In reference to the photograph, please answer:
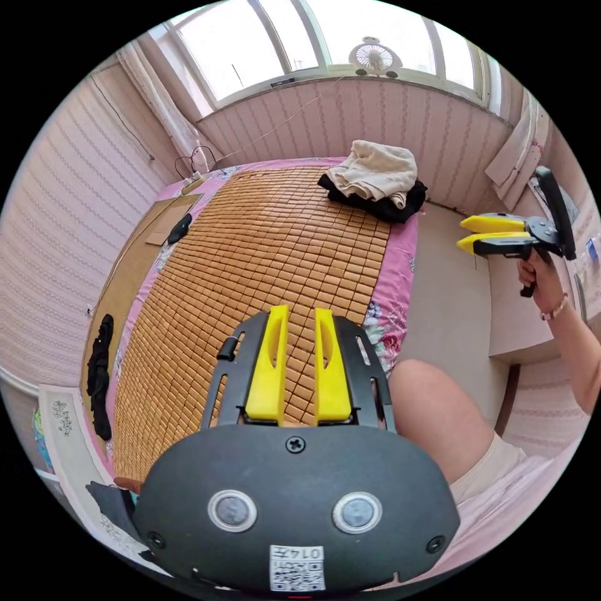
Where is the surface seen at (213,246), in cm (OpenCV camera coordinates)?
(-36.8, -24.0, 63.6)

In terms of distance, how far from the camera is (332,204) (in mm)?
559

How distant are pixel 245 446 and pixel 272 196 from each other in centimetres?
80.5

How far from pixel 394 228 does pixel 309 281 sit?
0.316 metres

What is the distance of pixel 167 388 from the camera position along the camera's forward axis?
46.3cm

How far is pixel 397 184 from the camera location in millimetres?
392

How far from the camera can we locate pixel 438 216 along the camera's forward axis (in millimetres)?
1089

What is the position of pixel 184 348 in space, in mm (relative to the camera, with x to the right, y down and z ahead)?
(-402, 142, 502)

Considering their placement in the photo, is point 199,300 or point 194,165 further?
point 194,165

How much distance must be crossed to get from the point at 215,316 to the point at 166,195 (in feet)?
4.783

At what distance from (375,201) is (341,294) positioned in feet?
0.973

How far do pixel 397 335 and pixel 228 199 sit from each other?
92.2cm

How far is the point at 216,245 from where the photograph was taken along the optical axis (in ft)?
2.076

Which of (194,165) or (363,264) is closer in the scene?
(363,264)

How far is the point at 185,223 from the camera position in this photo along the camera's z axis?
736 mm

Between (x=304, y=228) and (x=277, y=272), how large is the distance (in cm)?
17.8

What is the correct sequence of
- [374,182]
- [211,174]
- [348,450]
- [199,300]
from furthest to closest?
[211,174] > [199,300] > [374,182] > [348,450]

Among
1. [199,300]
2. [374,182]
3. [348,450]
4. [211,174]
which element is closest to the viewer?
[348,450]

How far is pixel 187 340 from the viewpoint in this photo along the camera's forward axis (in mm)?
512

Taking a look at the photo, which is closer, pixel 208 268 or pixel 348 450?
pixel 348 450

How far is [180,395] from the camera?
44.3 centimetres

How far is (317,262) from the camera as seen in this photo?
49.5 centimetres

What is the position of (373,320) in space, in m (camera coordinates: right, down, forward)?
(0.169, 0.034, 0.408)
